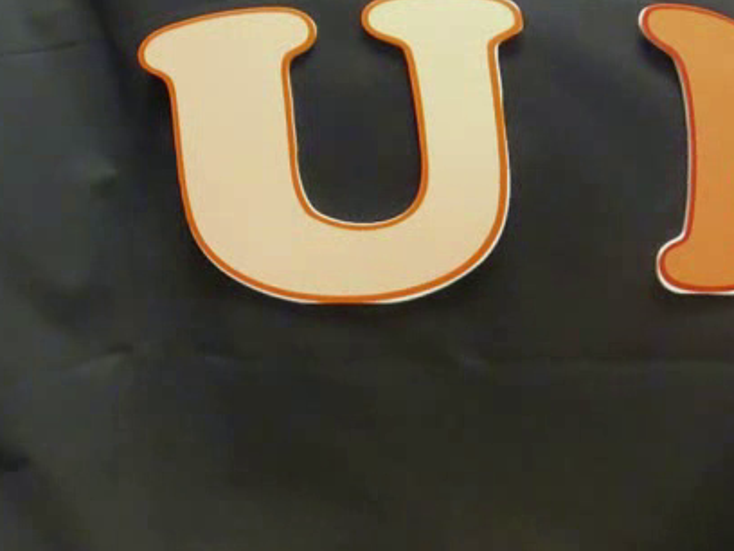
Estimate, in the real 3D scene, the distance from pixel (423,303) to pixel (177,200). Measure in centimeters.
23.3cm.

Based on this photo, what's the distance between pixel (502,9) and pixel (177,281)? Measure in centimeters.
39.8cm.

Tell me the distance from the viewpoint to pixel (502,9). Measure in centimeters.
43.9cm.

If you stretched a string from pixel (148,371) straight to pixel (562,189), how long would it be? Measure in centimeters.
41.6cm.

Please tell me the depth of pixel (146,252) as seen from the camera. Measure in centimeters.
49.1cm.

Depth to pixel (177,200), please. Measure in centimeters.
48.0cm.

